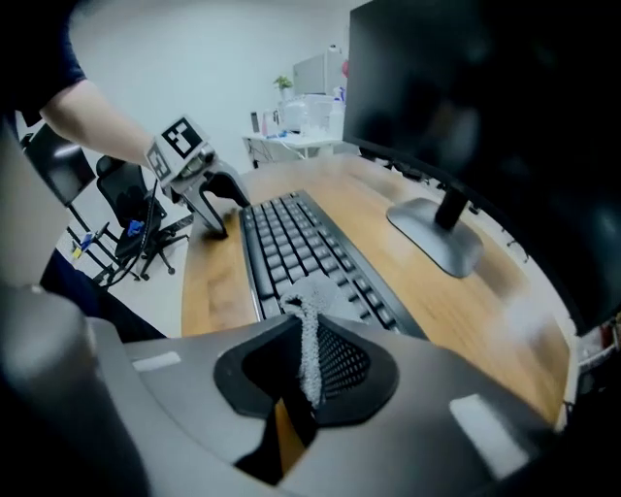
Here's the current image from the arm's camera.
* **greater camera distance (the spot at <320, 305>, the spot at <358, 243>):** spot at <358, 243>
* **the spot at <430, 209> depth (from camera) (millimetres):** 272
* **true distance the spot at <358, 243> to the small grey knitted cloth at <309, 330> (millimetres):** 162
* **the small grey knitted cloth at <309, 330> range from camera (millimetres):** 94
